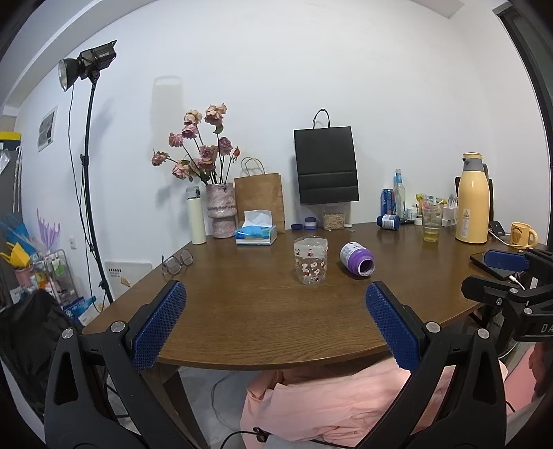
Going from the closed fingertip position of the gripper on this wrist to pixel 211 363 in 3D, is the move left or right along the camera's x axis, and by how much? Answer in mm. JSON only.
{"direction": "left", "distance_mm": 83}

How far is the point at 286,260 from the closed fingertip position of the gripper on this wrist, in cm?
47.6

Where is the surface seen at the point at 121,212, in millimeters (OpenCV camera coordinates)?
(-901, -46, 1012)

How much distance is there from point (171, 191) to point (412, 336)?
3.678 feet

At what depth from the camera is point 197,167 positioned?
869 mm

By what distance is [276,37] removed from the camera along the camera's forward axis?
846mm

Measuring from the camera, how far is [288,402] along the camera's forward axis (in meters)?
0.214

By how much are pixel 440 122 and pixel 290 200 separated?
106.6cm

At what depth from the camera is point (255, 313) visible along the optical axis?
348 mm

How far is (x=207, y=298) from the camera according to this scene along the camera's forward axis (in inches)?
15.87

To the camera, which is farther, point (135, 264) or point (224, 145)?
point (135, 264)

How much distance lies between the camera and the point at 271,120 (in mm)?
939

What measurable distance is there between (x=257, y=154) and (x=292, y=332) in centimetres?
83.6

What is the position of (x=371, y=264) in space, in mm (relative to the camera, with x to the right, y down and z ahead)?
(212, 97, 429)

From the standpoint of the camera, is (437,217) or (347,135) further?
(347,135)

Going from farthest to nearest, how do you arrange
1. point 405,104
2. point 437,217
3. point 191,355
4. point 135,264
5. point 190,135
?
point 135,264, point 405,104, point 190,135, point 437,217, point 191,355

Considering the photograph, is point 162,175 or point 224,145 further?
point 162,175

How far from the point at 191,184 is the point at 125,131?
0.577 m

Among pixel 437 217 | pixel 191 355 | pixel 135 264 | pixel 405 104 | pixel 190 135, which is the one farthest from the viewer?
pixel 135 264

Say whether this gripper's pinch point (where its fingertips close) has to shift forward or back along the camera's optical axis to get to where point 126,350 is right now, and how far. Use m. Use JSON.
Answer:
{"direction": "back", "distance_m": 0.077}

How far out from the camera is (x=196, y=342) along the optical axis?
0.266 m

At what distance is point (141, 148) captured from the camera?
0.957 m

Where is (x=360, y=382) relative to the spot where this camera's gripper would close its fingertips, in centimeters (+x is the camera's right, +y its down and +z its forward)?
(11.4, 18.3, 7.6)

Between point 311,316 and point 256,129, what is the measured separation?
34.29 inches

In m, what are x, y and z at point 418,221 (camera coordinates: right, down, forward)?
(0.687, 0.006, 0.852)

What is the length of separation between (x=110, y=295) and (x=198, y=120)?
89.4cm

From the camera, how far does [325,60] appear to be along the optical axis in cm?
87.1
